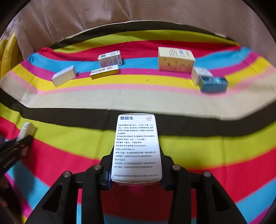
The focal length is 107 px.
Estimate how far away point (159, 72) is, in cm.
26.2
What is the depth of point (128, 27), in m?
0.25
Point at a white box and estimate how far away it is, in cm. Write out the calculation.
Pixel: (136, 146)
Opposite edges: (113, 148), (159, 149)
Apparent size = √((159 - 113)² + (149 - 148)²) = 46 px
Physical size ≈ 3.9 cm
Depth = focal length × physical size / apparent size = 107 × 3.9 / 46 = 9.1 cm
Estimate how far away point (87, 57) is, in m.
0.32
